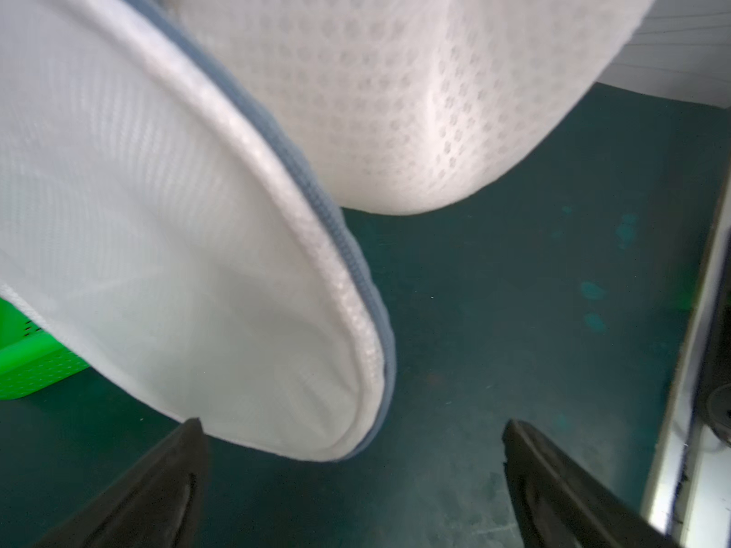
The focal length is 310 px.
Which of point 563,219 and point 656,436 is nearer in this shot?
point 656,436

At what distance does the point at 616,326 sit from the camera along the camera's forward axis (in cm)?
26.3

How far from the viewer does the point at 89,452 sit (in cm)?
23.8

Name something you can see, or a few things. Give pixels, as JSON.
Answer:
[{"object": "laundry bag", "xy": [396, 108]}]

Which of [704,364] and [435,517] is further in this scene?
[704,364]

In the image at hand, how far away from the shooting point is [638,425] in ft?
0.760

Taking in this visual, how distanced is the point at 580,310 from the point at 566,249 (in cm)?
5.9

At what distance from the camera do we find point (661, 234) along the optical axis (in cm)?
30.1

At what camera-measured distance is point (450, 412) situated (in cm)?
24.0

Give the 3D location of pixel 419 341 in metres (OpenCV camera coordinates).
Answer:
(0.045, 0.054, 0.266)

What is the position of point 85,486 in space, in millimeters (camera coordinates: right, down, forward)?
(-211, 149, 228)

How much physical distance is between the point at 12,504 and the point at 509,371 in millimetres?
388

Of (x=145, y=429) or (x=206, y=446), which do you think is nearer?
(x=206, y=446)

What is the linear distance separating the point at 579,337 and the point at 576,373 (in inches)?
1.15

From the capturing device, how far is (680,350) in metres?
0.253

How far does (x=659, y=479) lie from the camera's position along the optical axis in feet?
0.713

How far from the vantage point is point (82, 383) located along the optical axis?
0.263 m

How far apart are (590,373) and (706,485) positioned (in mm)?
83
